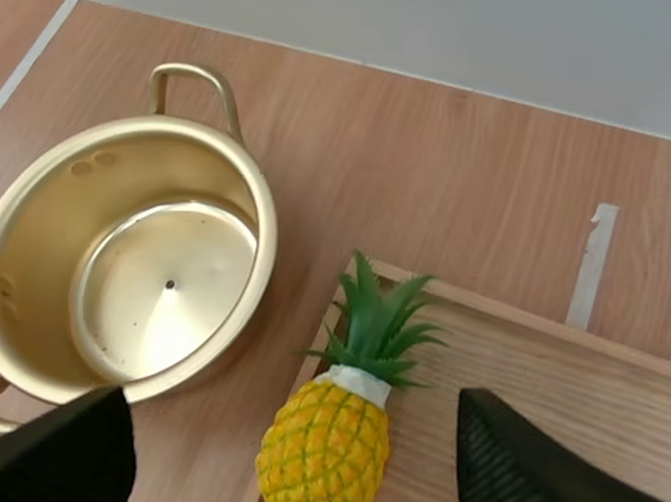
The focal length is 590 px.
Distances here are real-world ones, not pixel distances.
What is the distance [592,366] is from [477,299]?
70 millimetres

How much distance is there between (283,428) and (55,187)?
0.195 m

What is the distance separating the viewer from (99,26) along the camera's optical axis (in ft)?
1.585

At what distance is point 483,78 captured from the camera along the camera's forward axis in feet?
1.271

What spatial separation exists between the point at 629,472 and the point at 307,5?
337 millimetres

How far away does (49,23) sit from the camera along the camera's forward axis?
0.493 m

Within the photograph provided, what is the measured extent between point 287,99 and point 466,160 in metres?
0.136

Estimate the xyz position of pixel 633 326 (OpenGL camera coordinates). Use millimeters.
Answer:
(167, -42, -320)

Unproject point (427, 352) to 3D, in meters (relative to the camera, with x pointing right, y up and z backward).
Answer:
(0.051, -0.056, -0.324)

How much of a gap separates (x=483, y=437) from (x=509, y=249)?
268 millimetres

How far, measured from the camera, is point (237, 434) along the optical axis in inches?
13.04

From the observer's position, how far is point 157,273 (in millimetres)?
378

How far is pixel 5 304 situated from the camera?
0.320m

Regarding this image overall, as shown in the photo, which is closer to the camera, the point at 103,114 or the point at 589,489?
the point at 589,489

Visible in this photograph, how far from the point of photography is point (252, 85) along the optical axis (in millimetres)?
433

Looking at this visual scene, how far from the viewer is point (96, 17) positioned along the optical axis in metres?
0.488

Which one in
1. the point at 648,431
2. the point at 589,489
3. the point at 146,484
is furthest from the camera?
the point at 146,484

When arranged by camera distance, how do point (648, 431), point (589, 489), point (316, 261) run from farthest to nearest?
point (316, 261) → point (648, 431) → point (589, 489)

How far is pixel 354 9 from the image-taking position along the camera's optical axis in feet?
1.239

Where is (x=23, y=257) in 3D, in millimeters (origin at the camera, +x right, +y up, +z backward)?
(-176, -3, -338)

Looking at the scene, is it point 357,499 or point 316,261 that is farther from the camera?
point 316,261

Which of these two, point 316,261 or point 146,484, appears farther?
point 316,261

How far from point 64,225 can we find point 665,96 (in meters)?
0.365
